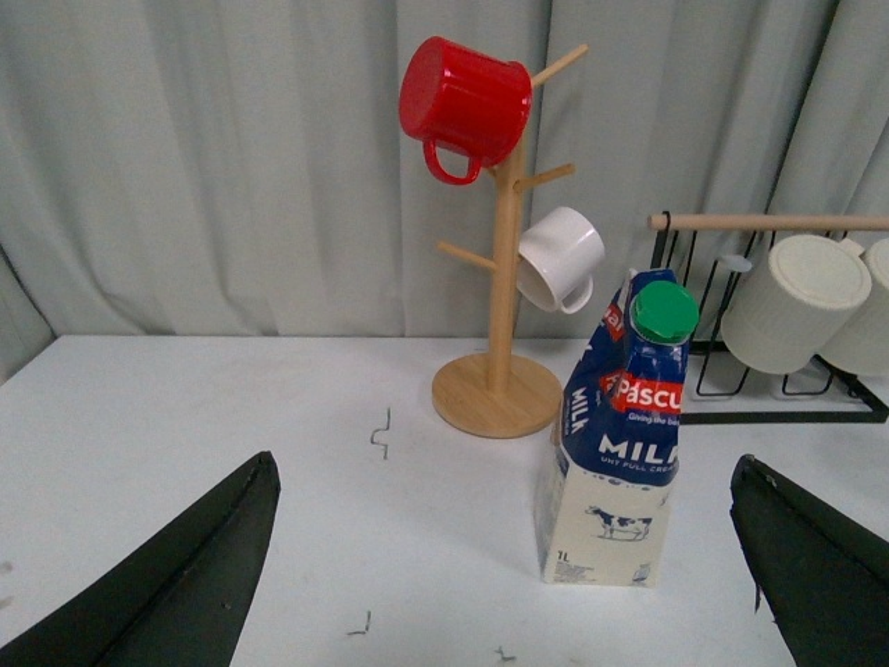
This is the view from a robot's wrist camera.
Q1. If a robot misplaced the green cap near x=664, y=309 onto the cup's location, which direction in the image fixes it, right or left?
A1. right

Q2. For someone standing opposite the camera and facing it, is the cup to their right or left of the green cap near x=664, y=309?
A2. right

